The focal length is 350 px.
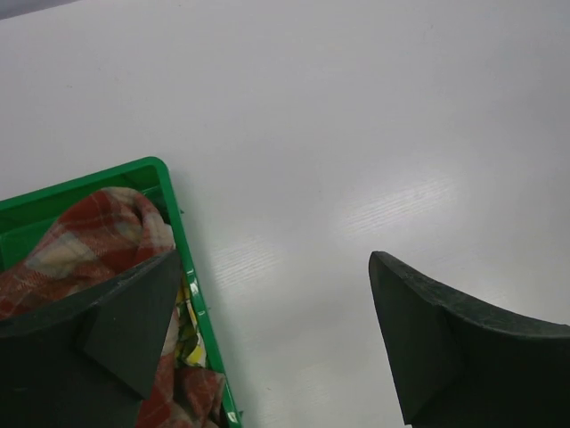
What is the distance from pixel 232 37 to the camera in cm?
50.2

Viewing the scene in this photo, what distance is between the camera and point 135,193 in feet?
1.221

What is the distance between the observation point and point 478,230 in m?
0.458

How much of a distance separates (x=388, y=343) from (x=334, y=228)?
1.090ft

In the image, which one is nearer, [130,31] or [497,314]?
[497,314]

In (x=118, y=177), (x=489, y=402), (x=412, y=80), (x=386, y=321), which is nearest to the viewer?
(x=489, y=402)

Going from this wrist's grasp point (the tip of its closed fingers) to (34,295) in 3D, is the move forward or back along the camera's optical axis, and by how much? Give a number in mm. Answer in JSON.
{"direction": "forward", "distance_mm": 148}

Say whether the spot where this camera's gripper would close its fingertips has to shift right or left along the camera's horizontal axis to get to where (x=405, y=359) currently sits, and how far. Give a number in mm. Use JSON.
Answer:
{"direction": "right", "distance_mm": 42}

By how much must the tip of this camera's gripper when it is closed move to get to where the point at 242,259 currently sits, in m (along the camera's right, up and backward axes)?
(-0.051, -0.034, -0.291)

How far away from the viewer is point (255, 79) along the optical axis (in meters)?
0.490

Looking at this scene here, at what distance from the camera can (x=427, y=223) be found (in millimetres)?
457

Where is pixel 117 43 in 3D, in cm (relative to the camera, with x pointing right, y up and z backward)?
(-24.5, 25.2, -49.5)

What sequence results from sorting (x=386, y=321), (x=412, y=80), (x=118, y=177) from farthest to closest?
(x=412, y=80), (x=118, y=177), (x=386, y=321)

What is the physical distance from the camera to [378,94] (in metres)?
0.491

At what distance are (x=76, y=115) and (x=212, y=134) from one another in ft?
0.620

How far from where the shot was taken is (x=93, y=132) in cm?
46.7

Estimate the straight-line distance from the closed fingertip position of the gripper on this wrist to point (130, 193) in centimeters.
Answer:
27.7

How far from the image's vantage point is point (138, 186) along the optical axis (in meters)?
0.430

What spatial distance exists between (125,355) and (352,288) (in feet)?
1.196

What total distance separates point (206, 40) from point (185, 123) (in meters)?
0.132

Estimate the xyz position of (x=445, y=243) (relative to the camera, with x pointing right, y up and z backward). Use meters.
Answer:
(0.207, -0.032, -0.453)

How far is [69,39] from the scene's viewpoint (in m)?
0.494

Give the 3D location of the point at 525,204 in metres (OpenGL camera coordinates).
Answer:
(0.323, 0.019, -0.467)

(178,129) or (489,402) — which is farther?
(178,129)

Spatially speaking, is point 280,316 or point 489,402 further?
point 280,316

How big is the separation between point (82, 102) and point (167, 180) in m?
0.205

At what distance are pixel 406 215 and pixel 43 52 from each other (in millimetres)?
555
